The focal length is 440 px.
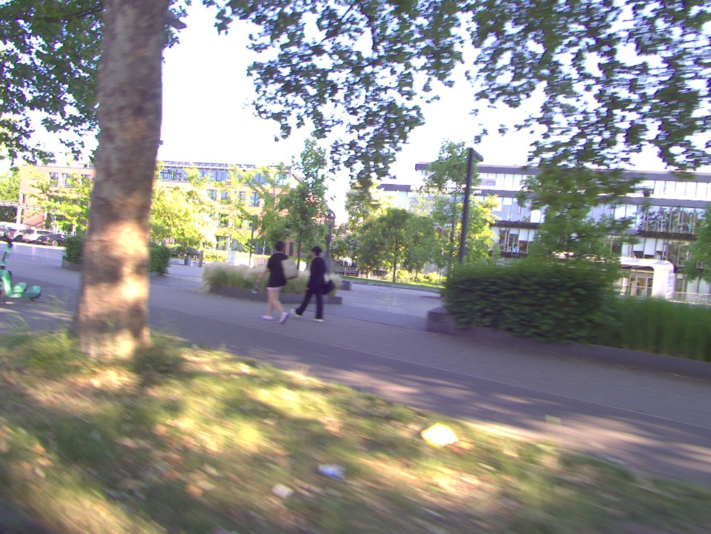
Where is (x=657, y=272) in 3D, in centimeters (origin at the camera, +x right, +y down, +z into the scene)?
(3146, 54, 4406)

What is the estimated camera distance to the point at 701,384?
21.3 feet

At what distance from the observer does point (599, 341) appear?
7869 millimetres

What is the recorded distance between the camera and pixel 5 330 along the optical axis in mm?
6444

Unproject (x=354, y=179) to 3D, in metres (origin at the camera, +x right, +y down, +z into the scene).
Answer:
(0.00, -2.26, 11.88)

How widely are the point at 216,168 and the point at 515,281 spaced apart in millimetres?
75976

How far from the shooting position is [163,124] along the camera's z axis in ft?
15.4

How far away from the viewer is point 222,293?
13.4 metres

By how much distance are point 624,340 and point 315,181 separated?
14.8m

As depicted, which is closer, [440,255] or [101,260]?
[101,260]

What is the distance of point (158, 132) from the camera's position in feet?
14.9

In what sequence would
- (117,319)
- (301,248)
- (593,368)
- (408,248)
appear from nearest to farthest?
(117,319)
(593,368)
(301,248)
(408,248)

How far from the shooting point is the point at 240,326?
324 inches

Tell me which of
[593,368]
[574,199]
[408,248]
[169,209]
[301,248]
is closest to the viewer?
[593,368]

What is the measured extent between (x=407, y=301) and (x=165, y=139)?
14181 mm

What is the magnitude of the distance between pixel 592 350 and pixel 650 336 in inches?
38.8

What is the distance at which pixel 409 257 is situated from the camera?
103 ft

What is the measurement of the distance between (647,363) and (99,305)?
26.6 feet

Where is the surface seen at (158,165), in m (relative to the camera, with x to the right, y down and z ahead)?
(-2.00, -0.99, 4.62)

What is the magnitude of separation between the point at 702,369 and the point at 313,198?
15.9 m

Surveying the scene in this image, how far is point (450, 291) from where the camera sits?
9277mm

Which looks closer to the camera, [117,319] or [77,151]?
[117,319]

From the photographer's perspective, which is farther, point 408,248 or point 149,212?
point 408,248
